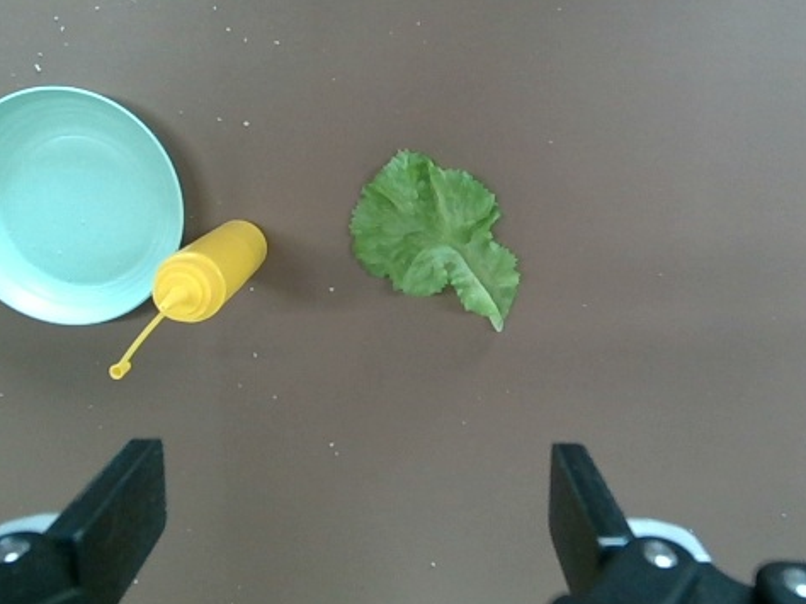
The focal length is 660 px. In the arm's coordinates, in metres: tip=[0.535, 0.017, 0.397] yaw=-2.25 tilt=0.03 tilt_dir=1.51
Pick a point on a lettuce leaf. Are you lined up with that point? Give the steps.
Lettuce leaf: pixel (424, 216)
Going straight down, the gripper lands at: (403, 227)
Offset right in the picture: about 0.018 m
Offset up in the picture: about 0.009 m
Picture right, in the arm's axes = (cos(yaw), sin(yaw)) = (cos(-2.25), sin(-2.25)) = (-0.628, -0.778)
Picture up, in the arm's axes = (-sin(yaw), cos(yaw)) = (0.778, -0.628)
Move = offset right * picture right + offset up * picture up = 0.018 * (-0.628, -0.778) + 0.009 * (0.778, -0.628) = (-0.004, -0.020) m
Goal = tip + move = (0.535, 0.017) + (-0.004, -0.020) = (0.531, -0.003) m
Length of the move = sqrt((-0.004)^2 + (-0.020)^2) = 0.02040 m
Lined up (within 0.02 m)? 0.02040 >= 0.02, so no
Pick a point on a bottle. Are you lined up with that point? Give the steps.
Bottle: pixel (201, 276)
Going straight down, the gripper lands at: (403, 227)
Offset right in the picture: about -0.124 m
Offset up in the picture: about -0.010 m
Picture right, in the arm's axes = (cos(yaw), sin(yaw)) = (cos(-2.25), sin(-2.25)) = (-0.628, -0.778)
Picture up, in the arm's axes = (-sin(yaw), cos(yaw)) = (0.778, -0.628)
Move = offset right * picture right + offset up * picture up = -0.124 * (-0.628, -0.778) + (-0.010) * (0.778, -0.628) = (0.070, 0.103) m
Goal = tip + move = (0.535, 0.017) + (0.070, 0.103) = (0.605, 0.120) m
Length of the move = sqrt(0.070^2 + 0.103^2) = 0.125 m
Lined up (within 0.02 m)? 0.125 >= 0.02, so no
